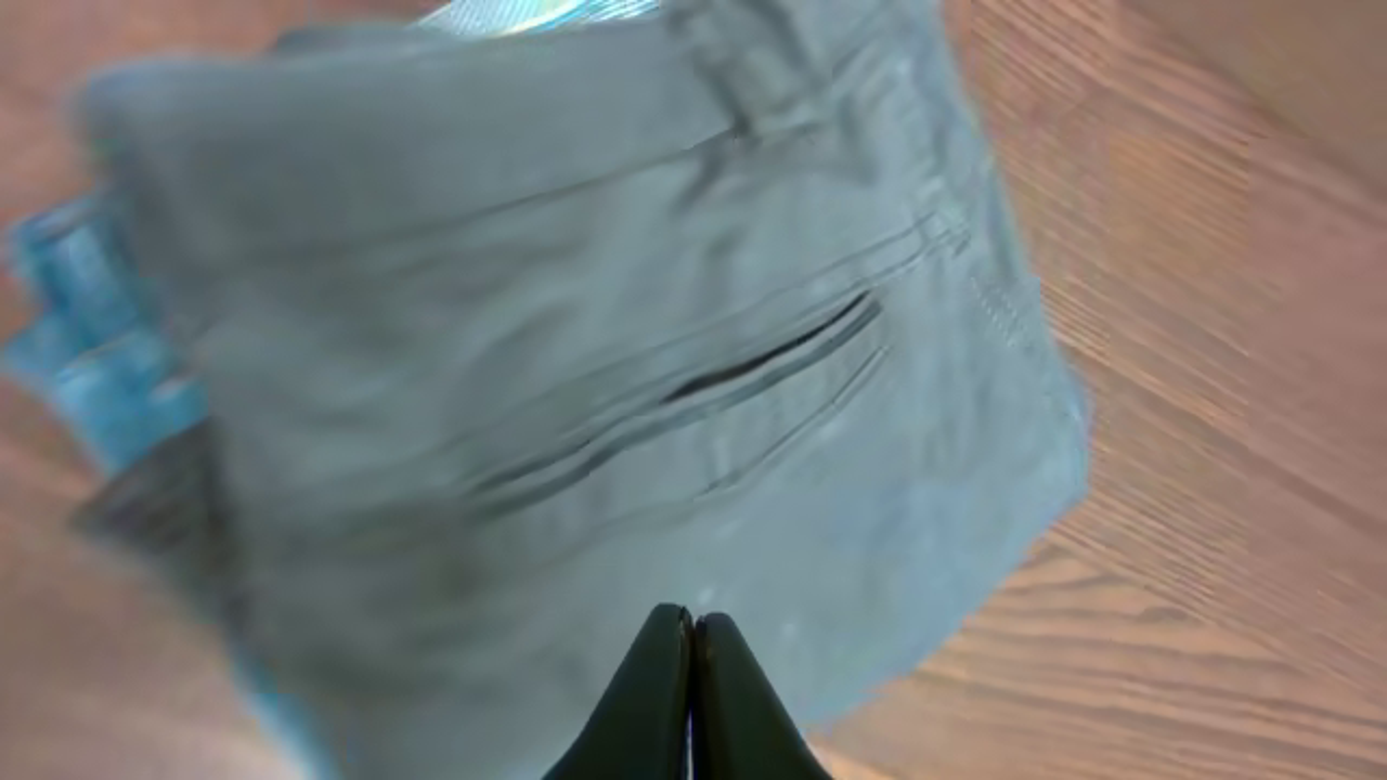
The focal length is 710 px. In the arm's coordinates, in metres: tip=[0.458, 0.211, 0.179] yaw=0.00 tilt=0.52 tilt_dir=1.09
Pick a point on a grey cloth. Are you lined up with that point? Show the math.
Grey cloth: at (599, 295)
Where the gripper would land: (569, 478)
Error right in the image ≈ 0.010 m
Error up in the image ≈ 0.071 m
Image right, in the arm's axes = (cos(yaw), sin(yaw)) = (cos(0.00), sin(0.00)) = (1.000, 0.000)
Image up, in the arm's axes = (-sin(yaw), cos(yaw)) = (0.000, 1.000)
Move = error right × image right + error up × image up = 0.010 × (1.000, 0.000) + 0.071 × (0.000, 1.000) = (0.010, 0.071) m
New position = tip + move = (0.458, 0.211) + (0.010, 0.071) = (0.468, 0.282) m
Length of the move = √(0.010² + 0.071²) = 0.072 m
Lined up (within 0.02 m)? 0.072 ≥ 0.02, so no
